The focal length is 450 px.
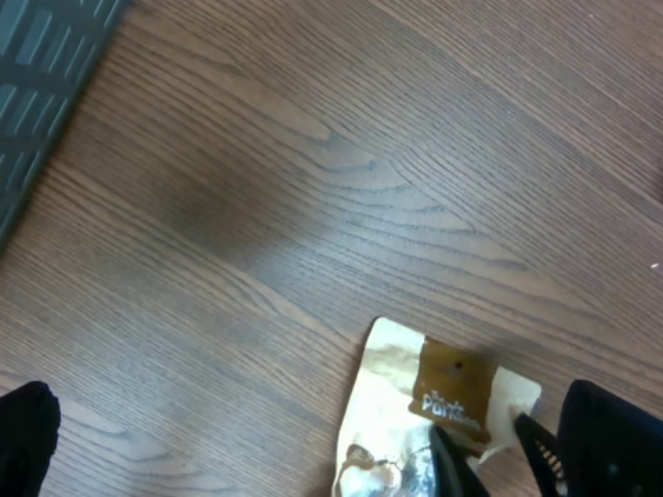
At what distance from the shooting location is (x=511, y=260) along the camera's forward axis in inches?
14.22

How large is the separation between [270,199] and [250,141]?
0.144 feet

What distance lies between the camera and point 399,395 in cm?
34.8

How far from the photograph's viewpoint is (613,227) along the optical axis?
36.6cm

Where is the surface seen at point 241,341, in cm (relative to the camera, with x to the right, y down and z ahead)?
(-7.1, 7.3, 34.6)

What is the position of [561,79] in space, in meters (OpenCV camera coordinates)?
(0.168, -0.124, 0.341)

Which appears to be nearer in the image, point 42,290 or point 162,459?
point 42,290

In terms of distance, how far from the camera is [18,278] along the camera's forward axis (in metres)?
0.317

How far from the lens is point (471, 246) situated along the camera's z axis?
1.166 ft

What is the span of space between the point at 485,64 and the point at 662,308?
0.813 feet

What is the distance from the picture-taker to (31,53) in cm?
19.9

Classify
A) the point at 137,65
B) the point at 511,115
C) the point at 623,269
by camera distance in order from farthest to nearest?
the point at 623,269, the point at 511,115, the point at 137,65

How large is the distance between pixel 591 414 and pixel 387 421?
28.3 centimetres

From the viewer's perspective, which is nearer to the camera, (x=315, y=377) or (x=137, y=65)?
(x=137, y=65)

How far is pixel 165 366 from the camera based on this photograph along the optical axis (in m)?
0.343

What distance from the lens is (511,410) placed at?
14.91 inches

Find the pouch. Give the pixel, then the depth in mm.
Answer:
(441, 402), 356 mm

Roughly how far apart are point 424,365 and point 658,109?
0.856 feet
